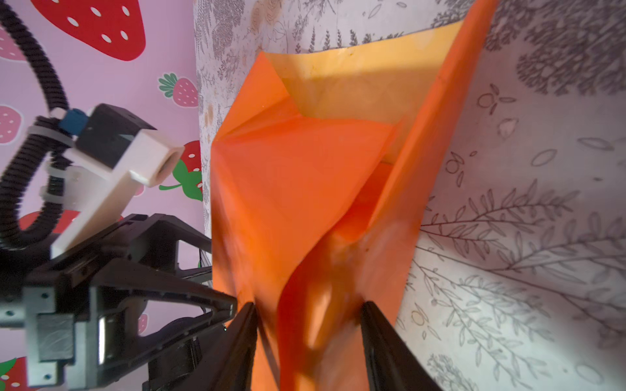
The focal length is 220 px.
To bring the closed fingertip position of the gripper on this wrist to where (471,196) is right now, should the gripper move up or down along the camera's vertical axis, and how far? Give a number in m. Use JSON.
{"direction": "up", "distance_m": 0.048}

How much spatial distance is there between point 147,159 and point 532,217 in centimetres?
20.0

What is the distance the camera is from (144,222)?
184 millimetres

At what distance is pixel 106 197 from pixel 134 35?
21.04 inches

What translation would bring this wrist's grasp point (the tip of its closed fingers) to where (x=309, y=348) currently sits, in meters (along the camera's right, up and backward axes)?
(0.001, -0.001, 0.018)

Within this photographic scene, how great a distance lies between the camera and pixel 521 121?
0.085 meters

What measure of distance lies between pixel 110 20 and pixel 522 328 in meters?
0.722

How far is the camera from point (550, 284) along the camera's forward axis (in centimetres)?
8.3

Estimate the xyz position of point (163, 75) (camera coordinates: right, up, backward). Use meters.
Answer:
(-0.348, 0.256, -0.523)

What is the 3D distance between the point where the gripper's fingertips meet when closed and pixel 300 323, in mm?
19

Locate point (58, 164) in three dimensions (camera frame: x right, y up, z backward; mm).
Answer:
(-154, 15, -134)

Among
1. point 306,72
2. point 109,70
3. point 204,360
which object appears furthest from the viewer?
point 109,70

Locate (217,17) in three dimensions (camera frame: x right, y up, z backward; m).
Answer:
(-0.149, 0.262, -0.355)

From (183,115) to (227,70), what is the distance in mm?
298

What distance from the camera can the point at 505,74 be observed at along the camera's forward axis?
8.7 cm

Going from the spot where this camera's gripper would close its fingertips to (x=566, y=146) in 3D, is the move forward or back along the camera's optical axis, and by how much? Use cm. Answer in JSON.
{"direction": "back", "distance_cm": 1.8}

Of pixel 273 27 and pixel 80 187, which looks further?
pixel 273 27

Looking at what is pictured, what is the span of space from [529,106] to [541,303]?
7.1 cm

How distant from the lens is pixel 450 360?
11.5cm

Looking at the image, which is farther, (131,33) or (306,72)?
(131,33)

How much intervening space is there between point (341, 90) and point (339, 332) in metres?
0.130

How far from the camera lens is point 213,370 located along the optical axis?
0.200 ft

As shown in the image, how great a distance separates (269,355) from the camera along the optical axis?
0.278 ft

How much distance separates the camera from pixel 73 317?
0.380 feet

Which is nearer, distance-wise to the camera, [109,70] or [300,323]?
[300,323]

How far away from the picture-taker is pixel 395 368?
61 mm

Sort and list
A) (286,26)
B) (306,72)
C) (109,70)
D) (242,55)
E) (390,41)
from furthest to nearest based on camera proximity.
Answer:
(109,70)
(242,55)
(286,26)
(306,72)
(390,41)
